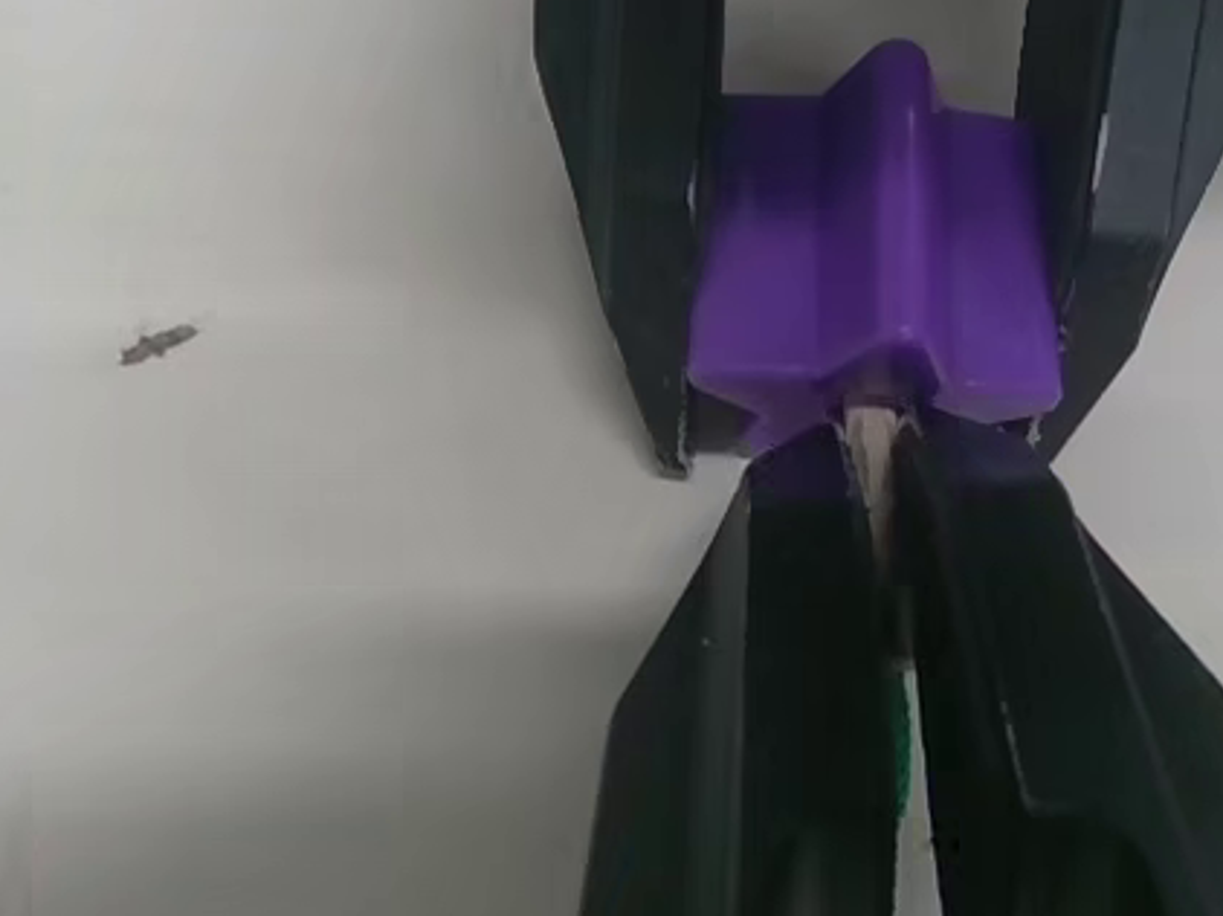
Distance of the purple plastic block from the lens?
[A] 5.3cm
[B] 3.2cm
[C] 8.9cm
[C] 8.9cm
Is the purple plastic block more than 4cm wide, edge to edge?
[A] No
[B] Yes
[A] No
